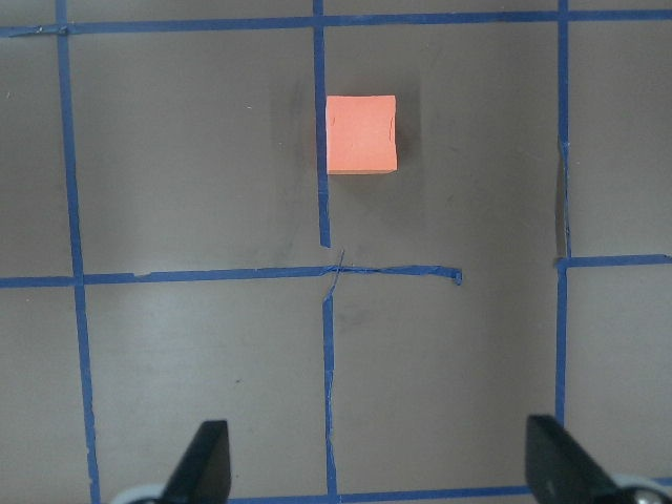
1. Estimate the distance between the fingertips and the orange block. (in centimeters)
about 31.0 centimetres
